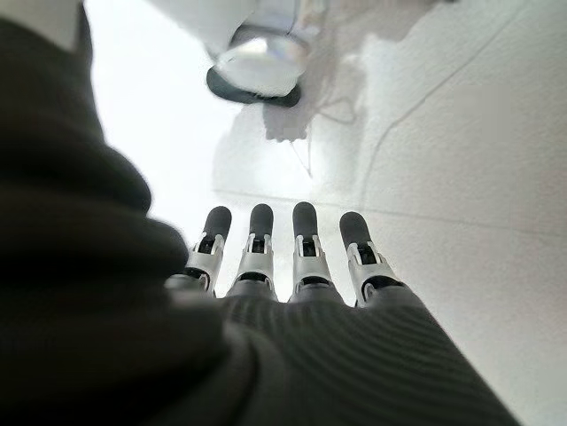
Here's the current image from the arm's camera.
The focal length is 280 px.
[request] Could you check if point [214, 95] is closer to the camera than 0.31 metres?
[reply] No
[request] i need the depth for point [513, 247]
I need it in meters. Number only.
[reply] 0.550
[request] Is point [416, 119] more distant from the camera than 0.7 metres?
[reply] No
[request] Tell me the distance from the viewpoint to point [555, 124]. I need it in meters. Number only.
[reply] 0.505
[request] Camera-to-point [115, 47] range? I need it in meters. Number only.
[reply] 0.548
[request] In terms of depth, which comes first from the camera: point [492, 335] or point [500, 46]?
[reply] point [500, 46]
